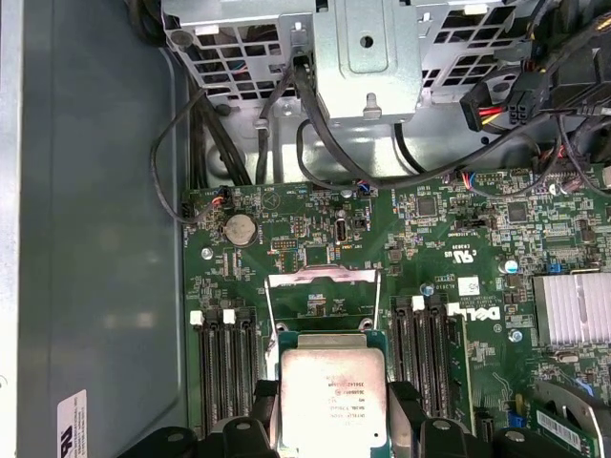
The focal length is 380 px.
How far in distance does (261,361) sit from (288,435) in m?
0.094

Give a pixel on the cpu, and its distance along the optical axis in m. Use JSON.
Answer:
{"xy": [331, 400], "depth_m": 0.151}

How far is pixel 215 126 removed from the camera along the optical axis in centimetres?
26.5

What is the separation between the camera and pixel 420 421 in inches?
4.49

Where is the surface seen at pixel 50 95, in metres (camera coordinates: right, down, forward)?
(-0.088, -0.048, 0.130)

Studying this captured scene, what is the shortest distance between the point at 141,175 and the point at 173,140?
5.4 centimetres

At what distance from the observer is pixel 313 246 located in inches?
9.77

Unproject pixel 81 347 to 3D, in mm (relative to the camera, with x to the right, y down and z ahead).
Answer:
(-86, 44, 144)

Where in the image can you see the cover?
(323,272)

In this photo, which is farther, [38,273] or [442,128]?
[442,128]

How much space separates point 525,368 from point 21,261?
266 mm

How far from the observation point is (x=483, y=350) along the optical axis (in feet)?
0.781

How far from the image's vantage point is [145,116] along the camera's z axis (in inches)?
8.39

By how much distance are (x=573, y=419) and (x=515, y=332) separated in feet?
0.199

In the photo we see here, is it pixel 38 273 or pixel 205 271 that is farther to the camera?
pixel 205 271

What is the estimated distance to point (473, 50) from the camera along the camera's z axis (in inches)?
8.54

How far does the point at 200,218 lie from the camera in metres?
0.238

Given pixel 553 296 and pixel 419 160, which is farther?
pixel 419 160

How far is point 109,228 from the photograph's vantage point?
0.553ft
